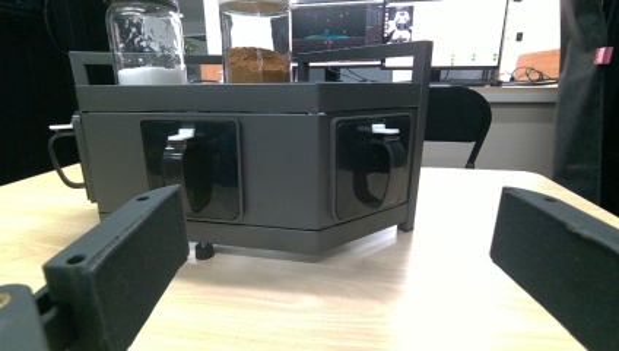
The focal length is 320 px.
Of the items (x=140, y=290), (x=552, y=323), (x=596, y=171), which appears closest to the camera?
(x=140, y=290)

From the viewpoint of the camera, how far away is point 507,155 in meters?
1.43

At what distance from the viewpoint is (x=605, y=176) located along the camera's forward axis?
3.632 ft

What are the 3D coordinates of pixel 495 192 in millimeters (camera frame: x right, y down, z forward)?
(225, 20, 382)

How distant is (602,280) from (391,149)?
0.471 ft

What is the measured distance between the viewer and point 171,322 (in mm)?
170

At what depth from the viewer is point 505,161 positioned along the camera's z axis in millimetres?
1440

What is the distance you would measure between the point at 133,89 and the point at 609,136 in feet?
4.74

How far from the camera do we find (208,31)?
13.002ft

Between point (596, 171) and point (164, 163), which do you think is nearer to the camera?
point (164, 163)

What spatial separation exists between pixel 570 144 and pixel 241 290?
4.399ft

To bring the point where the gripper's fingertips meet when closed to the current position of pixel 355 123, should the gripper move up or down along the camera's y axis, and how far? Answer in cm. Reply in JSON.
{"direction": "up", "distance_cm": 4.0}

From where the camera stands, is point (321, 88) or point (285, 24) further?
point (285, 24)

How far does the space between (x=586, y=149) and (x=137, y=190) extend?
1.39 metres

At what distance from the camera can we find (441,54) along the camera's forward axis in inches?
66.86

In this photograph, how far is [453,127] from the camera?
0.94 meters

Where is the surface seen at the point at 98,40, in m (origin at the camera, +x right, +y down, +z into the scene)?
(-0.910, -0.584, 1.364)

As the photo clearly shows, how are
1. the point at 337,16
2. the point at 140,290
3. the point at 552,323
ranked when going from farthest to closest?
the point at 337,16, the point at 552,323, the point at 140,290

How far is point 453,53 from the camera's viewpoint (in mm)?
1678

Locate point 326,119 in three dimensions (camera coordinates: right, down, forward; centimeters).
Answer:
(1.1, -3.4, 19.5)

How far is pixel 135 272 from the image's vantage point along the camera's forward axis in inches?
2.68

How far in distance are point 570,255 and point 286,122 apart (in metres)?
0.15

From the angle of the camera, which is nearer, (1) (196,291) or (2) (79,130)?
(1) (196,291)

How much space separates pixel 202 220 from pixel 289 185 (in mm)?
73

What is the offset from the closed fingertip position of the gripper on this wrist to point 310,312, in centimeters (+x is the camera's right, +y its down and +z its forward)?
(-0.8, 7.0, 6.5)

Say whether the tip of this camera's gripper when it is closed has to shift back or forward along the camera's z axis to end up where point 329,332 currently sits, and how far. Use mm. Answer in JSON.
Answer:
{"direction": "forward", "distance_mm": 51}

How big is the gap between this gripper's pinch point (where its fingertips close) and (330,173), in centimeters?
9.3
